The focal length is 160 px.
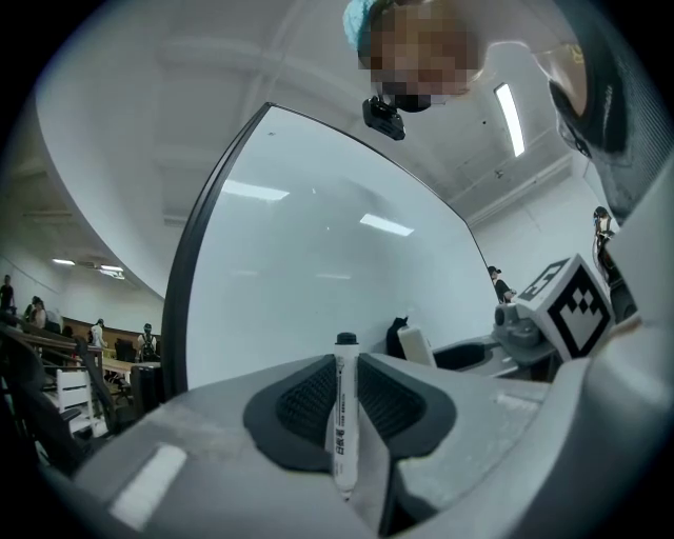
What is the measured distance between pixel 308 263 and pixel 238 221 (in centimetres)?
7.9

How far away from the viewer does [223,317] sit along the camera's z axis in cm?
10.1

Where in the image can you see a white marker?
[343,421]

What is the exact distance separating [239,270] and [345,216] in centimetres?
15.6

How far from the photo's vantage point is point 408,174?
1.649 feet

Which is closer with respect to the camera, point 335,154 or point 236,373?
point 236,373

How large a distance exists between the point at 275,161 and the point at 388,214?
0.21m

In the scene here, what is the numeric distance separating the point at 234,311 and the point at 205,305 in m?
0.02

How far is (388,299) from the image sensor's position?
20.3 centimetres

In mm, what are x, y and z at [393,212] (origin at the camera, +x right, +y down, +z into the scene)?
(111, -121, 305)

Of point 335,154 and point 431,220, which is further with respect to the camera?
point 431,220

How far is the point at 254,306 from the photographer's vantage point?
4.59 inches

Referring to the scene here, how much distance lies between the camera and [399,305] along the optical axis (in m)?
0.21

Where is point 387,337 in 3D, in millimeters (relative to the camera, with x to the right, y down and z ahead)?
(57, 80, 177)

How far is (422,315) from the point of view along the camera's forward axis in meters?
0.23

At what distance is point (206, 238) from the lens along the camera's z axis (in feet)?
0.36

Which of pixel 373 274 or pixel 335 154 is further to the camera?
pixel 335 154

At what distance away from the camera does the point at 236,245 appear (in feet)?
0.41
